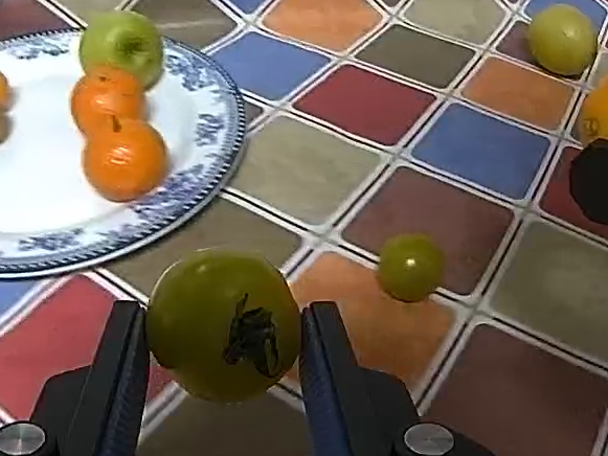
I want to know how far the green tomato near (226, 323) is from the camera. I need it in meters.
0.105 m
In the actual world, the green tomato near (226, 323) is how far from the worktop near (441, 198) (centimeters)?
23.4 cm
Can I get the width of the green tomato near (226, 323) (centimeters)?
2.8 cm
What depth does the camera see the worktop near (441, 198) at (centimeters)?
31.1 cm
